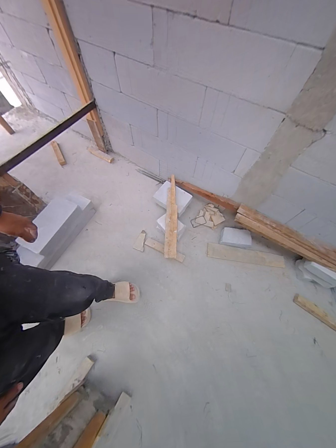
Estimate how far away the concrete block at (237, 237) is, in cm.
132.2
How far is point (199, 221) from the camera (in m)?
1.41
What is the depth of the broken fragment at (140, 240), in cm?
133.5
